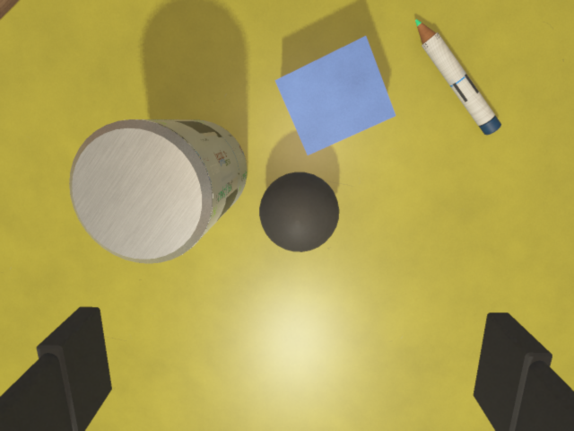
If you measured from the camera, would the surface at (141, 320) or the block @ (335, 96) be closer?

The block @ (335, 96)

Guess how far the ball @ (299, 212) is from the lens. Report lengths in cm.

Approximately 23.5 cm

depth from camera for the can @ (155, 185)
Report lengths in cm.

Approximately 18.1 cm

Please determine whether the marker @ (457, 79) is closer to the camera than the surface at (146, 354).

Yes

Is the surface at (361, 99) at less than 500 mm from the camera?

Yes

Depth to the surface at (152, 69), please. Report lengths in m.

Approximately 0.273 m

